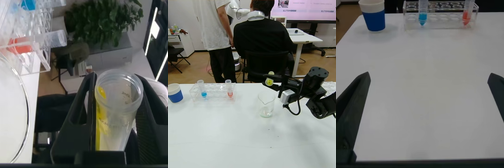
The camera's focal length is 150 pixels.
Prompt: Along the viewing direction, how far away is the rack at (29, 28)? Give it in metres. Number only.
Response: 0.41

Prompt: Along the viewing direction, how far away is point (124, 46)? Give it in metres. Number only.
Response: 3.28

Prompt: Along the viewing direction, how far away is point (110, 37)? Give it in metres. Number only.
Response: 2.97

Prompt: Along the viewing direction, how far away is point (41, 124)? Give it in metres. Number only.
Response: 1.15

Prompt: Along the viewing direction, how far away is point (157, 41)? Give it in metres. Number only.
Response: 5.04

